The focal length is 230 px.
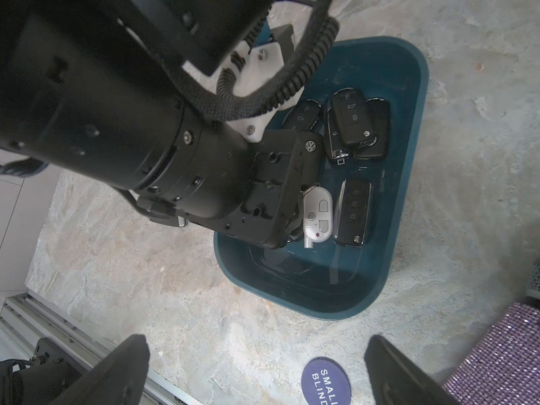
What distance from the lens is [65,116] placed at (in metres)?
0.072

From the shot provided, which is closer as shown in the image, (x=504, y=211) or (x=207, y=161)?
(x=207, y=161)

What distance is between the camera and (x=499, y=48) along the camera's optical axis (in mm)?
248

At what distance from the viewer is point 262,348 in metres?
0.262

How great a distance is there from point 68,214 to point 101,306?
0.818ft

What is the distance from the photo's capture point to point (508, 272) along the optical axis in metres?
0.203

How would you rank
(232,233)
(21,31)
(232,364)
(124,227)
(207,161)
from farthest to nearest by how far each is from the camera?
(124,227) → (232,364) → (232,233) → (207,161) → (21,31)

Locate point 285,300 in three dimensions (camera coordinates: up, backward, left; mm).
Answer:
(-82, -201, -13)

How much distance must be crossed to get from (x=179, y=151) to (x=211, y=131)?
0.021 m

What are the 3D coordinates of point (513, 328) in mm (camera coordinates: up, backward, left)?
(-84, -171, -174)

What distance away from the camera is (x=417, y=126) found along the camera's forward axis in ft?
0.636

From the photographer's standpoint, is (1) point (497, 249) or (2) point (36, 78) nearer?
(2) point (36, 78)

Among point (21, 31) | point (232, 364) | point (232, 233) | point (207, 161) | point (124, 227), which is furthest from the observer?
point (124, 227)

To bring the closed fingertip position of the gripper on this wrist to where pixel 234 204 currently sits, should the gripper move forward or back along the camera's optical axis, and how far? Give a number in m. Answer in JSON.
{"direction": "forward", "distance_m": 0.051}

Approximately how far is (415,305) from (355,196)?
11.0cm

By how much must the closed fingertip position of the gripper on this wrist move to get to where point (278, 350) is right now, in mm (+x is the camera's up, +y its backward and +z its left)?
(-104, -162, -15)

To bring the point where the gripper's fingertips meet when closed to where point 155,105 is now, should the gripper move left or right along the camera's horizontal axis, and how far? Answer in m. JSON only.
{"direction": "left", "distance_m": 0.042}

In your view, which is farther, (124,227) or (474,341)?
(124,227)

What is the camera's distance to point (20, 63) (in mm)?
61

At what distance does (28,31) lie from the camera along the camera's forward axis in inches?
2.41

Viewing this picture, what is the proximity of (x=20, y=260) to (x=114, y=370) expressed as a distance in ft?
2.425

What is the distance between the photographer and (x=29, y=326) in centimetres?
44.3

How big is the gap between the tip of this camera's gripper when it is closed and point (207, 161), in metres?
0.083

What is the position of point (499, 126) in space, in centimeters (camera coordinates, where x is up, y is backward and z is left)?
(6.6, -23.1, -21.5)

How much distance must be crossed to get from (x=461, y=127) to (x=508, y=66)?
0.065 meters

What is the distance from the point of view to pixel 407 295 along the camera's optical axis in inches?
8.82

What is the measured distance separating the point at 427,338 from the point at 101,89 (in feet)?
0.934
